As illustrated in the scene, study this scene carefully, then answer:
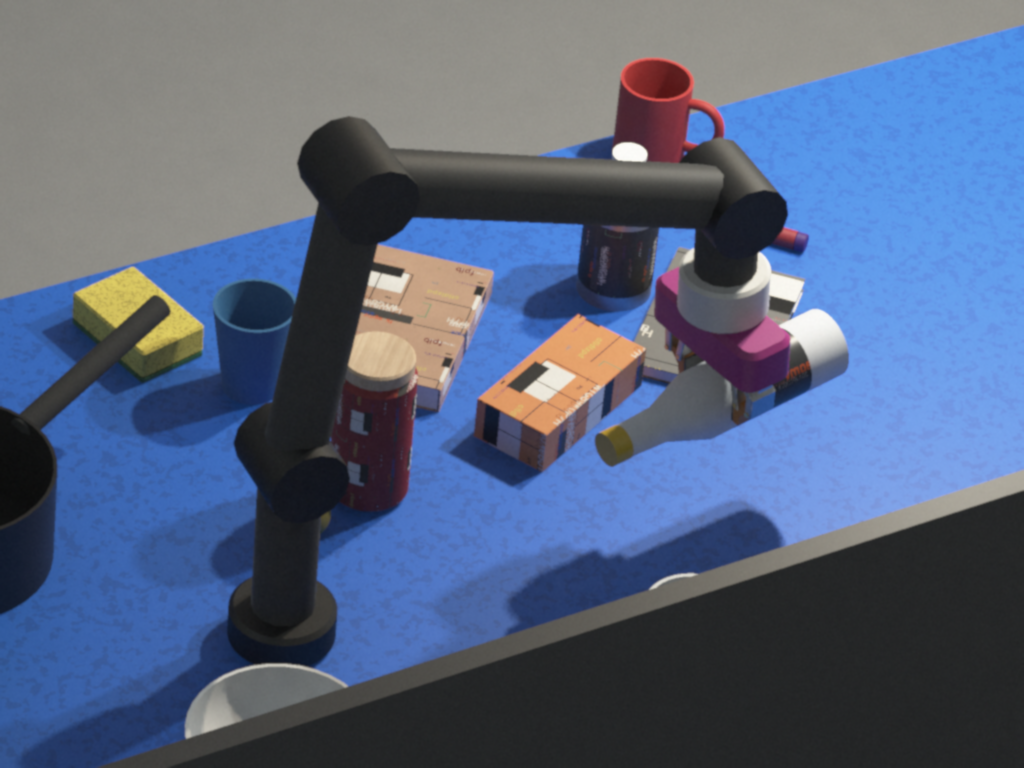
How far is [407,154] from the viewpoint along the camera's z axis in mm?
3090

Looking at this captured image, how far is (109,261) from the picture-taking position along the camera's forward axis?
4.709m

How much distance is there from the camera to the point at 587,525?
11.441 feet

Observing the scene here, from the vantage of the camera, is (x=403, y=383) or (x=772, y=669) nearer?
(x=772, y=669)

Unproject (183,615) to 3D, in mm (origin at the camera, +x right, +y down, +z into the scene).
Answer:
(-266, 187, 3365)

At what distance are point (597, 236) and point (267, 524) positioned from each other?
547 millimetres

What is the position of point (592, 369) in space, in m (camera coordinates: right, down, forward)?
(0.069, -0.012, 3.577)

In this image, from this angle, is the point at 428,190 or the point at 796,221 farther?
the point at 796,221

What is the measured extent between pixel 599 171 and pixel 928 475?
54.0 cm

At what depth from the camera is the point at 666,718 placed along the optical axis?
123.39 inches

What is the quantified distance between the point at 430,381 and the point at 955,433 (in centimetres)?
45.9

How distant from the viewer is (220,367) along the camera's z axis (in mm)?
3567

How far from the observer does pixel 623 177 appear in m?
3.195

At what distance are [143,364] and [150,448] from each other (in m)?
0.087

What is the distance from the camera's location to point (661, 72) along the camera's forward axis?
387.1cm

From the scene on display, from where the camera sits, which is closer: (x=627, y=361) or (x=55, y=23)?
(x=627, y=361)

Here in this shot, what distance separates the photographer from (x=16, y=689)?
129.36 inches

